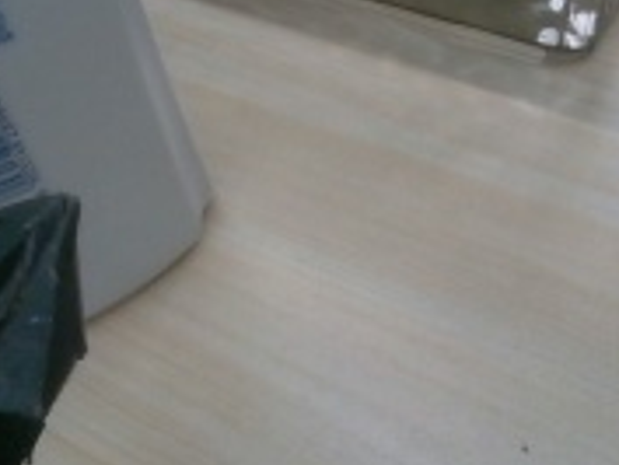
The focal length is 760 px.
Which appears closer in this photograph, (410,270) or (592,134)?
(410,270)

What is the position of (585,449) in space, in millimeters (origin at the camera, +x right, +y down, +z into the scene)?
(56, 44, 159)

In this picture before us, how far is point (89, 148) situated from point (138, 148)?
13 millimetres

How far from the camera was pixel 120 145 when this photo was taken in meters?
0.178

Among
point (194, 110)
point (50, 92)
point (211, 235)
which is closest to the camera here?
point (50, 92)

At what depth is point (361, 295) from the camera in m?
0.190

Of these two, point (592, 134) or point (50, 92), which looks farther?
point (592, 134)

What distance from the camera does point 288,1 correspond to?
27.7 centimetres

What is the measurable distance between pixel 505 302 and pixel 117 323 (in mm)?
97

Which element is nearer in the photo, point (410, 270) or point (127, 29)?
point (127, 29)

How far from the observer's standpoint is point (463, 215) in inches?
7.95

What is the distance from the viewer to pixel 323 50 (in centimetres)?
25.6

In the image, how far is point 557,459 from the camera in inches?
6.22

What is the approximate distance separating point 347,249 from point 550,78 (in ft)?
0.290

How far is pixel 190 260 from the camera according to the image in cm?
20.6

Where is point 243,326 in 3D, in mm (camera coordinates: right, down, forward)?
(-16, 23, 189)

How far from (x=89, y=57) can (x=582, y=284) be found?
12.5 cm

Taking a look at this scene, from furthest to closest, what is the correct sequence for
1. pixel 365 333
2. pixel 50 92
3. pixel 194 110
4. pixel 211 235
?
pixel 194 110, pixel 211 235, pixel 365 333, pixel 50 92

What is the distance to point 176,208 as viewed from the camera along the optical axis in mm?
199

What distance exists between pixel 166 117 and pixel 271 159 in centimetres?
4.7

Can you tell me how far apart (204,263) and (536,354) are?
87 millimetres

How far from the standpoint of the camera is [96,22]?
0.158m

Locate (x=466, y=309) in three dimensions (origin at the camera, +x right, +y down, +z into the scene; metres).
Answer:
(0.037, 0.018, 0.183)
